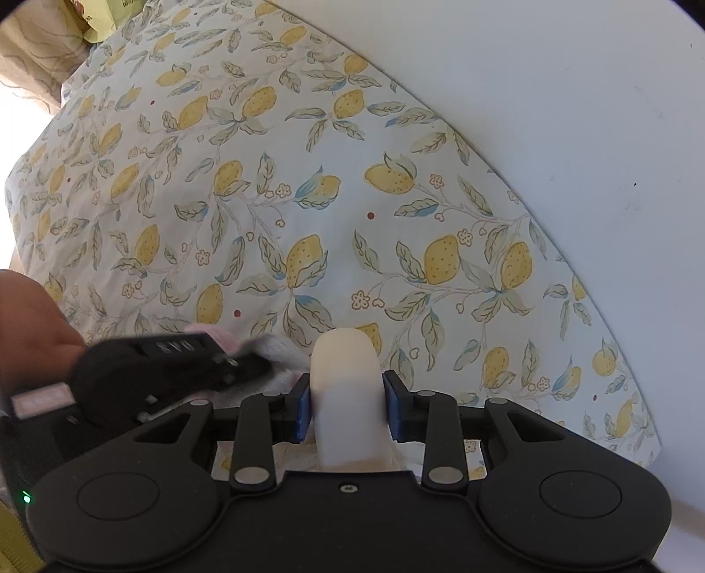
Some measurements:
(1) Measure point (463,371) to point (401,92), straight line.
1) 30.0 centimetres
2) 14.0 centimetres
3) 64.1 centimetres
Solution: 1) 30.0 centimetres
(2) Compared with point (247,427), is point (463,371) farther from the camera?
1) No
2) Yes
Solution: 2) Yes
(3) Distance of point (583,204) from camera < 50 centimetres?
1) No
2) Yes
Solution: 2) Yes
(4) please estimate depth for point (500,169)
1) 28.9 centimetres
2) 7.2 centimetres
3) 14.4 centimetres
4) 57.8 centimetres
Solution: 1) 28.9 centimetres
(5) camera to point (385,316) distance pls
1) 13.9 centimetres
2) 3.2 centimetres
3) 6.7 centimetres
4) 28.8 centimetres
Solution: 4) 28.8 centimetres
